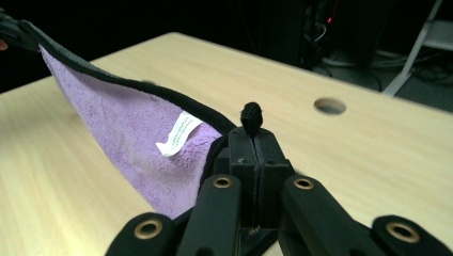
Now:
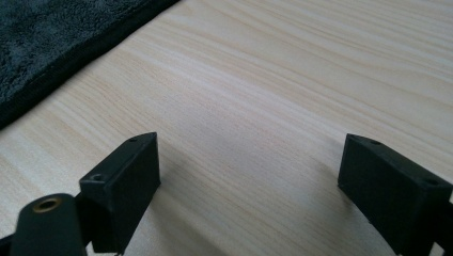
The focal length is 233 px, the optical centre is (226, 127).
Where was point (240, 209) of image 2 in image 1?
out of view
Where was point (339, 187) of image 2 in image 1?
out of view
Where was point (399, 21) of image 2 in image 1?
out of view
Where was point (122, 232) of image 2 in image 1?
on the gripper
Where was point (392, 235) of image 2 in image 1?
on the gripper
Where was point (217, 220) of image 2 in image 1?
out of view
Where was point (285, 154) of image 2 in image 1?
out of view
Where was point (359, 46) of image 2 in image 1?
out of view
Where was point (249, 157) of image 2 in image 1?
out of view
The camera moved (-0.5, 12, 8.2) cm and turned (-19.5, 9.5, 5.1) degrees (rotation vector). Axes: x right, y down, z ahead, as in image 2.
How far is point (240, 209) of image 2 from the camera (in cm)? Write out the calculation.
Same point in image 1: out of view, so can't triangulate
Depth ≈ 9.7 cm
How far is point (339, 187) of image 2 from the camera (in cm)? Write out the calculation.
Same point in image 1: out of view, so can't triangulate
Depth ≈ 10.1 cm
